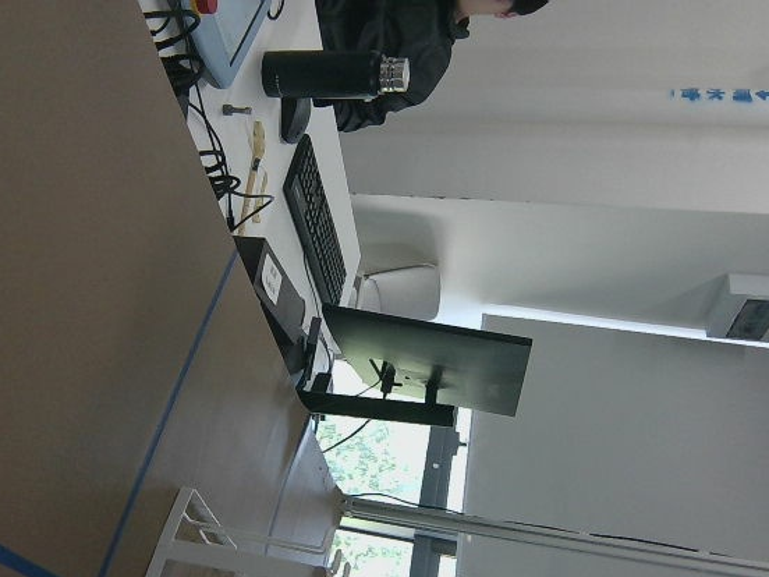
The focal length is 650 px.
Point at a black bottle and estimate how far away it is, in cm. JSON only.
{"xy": [325, 75], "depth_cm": 99.9}
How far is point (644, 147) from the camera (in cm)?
222.1
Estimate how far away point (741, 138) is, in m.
2.159
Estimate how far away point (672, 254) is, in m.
2.251
